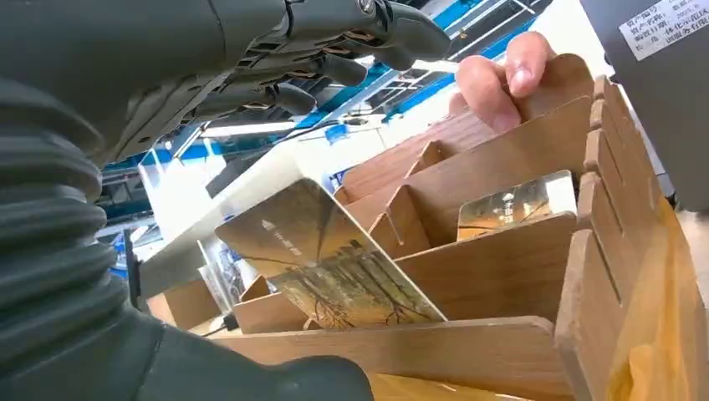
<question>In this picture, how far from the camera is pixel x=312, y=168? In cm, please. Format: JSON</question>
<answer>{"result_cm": 49.8}</answer>
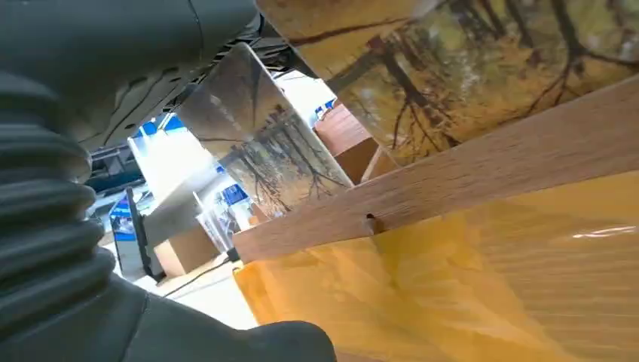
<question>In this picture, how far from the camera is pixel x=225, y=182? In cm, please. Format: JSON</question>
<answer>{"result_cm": 90.1}</answer>
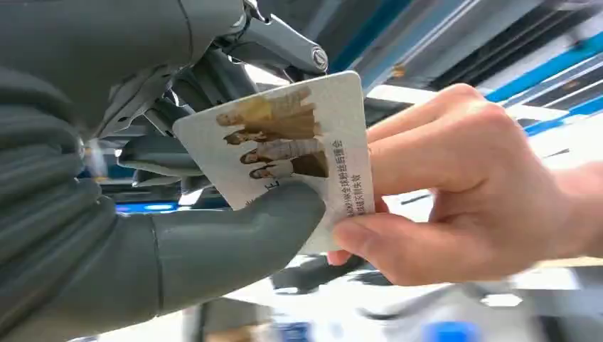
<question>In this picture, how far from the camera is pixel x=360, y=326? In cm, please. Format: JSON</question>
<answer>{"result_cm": 26.8}</answer>
